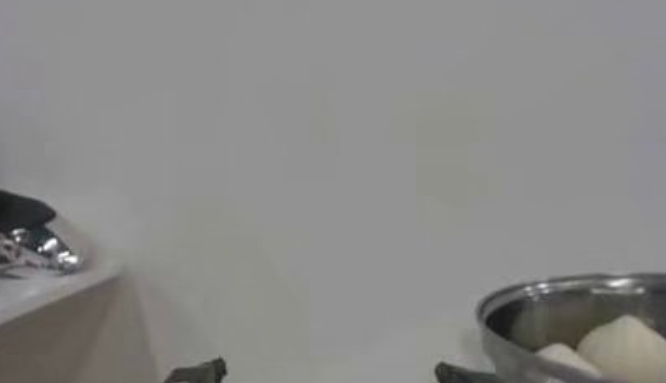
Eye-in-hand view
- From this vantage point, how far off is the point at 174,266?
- 0.756 metres
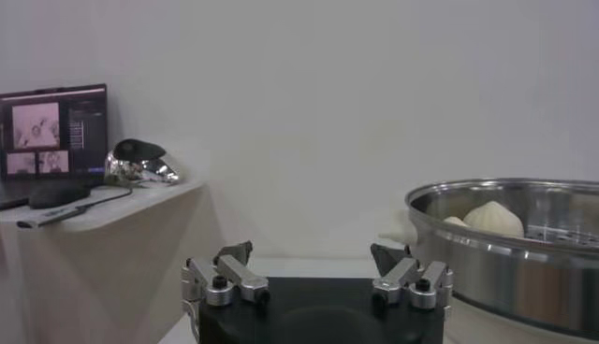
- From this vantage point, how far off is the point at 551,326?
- 0.239 metres
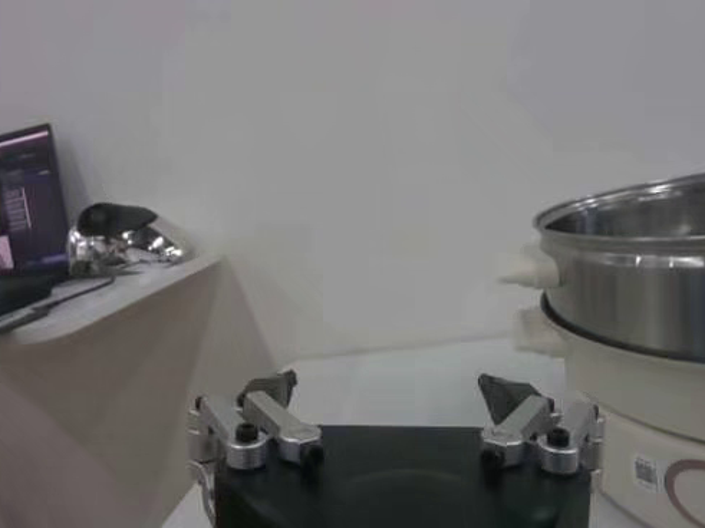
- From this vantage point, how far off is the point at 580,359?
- 0.335 metres
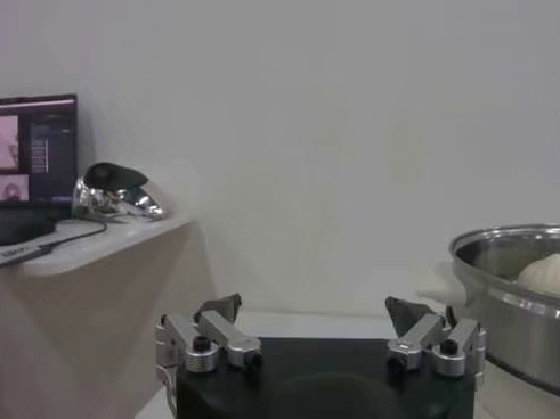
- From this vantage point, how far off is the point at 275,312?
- 0.773 metres
